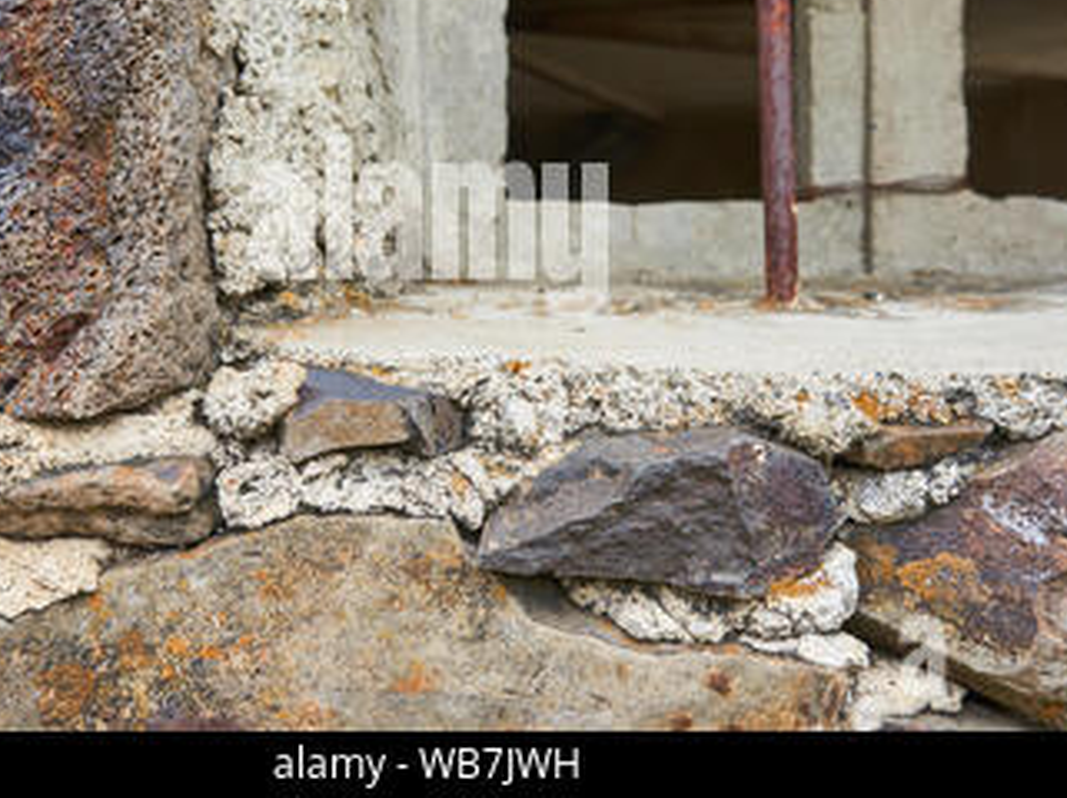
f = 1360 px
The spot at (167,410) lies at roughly 62.3 centimeters from the camera.
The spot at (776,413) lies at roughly 60.8 centimeters from the camera.
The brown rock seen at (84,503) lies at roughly 60.0 centimeters from the camera.
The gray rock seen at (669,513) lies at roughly 59.0 centimeters from the camera.
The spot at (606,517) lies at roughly 58.9 centimeters from the camera.
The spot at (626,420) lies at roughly 61.5 centimeters from the camera.
